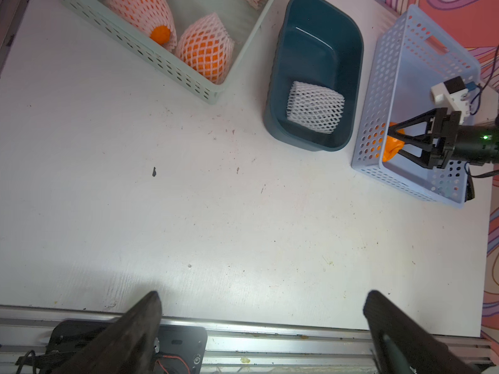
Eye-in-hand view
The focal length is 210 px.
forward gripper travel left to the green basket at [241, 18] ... 399 millimetres.
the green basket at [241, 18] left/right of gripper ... Left.
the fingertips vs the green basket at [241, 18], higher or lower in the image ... Lower.
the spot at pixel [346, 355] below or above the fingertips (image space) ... Below.
